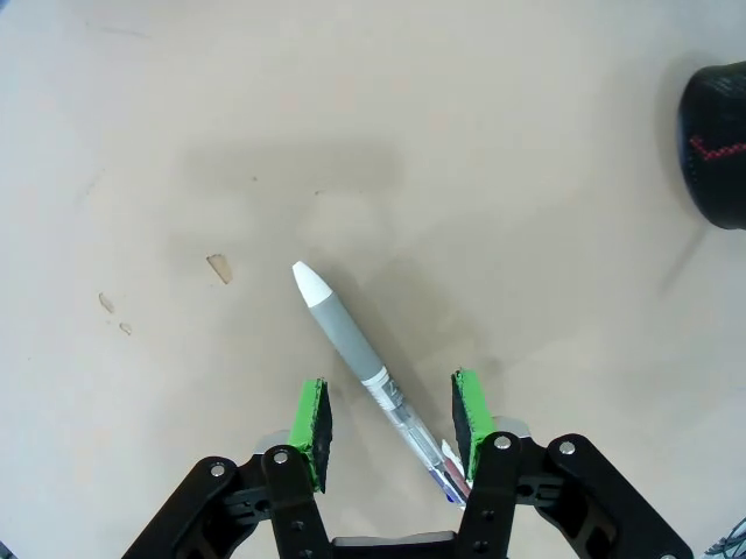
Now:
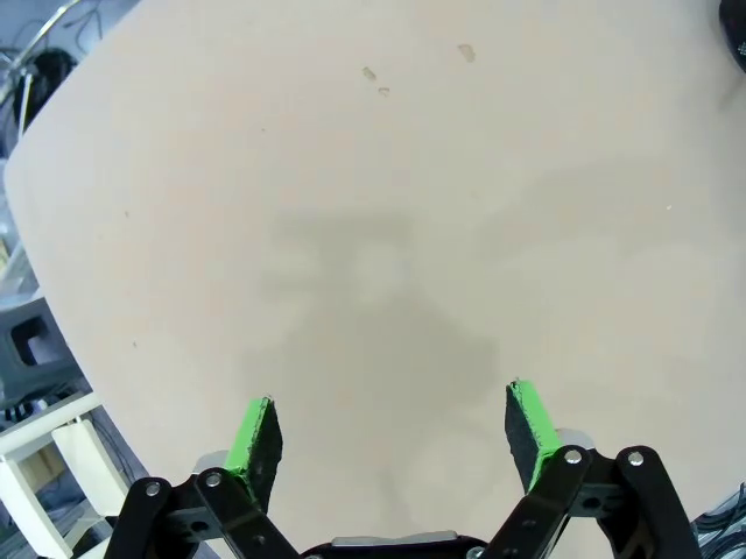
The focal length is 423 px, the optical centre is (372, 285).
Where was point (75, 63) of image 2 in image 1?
out of view
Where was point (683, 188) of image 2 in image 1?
[558, 410]
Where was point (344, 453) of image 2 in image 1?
out of view
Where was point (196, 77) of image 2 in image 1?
out of view
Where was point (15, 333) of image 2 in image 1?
out of view
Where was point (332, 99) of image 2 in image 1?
[78, 335]
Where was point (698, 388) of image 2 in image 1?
out of view
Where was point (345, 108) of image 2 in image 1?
[93, 348]
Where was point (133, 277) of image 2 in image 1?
out of view
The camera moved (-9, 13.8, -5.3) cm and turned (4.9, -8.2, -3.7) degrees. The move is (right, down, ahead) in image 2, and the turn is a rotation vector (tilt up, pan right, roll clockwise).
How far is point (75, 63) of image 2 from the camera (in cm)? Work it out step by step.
In image 1: out of view, so can't triangulate
Depth ≈ 118.3 cm
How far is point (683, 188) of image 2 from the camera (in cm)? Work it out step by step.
In image 1: (558, 410)
Lens distortion: too large to triangulate
Depth ≈ 20.8 cm
